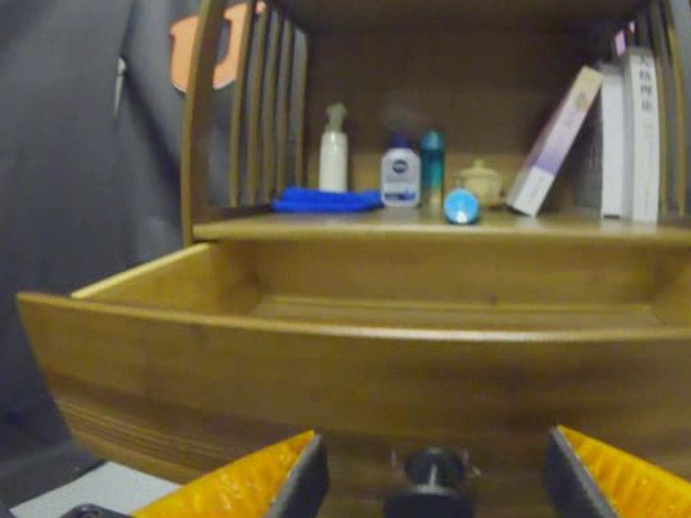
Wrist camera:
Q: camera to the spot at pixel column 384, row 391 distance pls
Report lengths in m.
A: 0.144 meters
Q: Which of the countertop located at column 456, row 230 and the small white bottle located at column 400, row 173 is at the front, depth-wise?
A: the countertop
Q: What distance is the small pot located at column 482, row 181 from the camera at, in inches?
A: 23.2 inches
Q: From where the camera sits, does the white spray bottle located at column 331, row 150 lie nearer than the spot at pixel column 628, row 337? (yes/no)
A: no
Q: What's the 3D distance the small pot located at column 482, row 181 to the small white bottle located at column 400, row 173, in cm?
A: 12.8 centimeters
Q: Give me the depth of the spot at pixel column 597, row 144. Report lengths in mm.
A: 488 millimeters
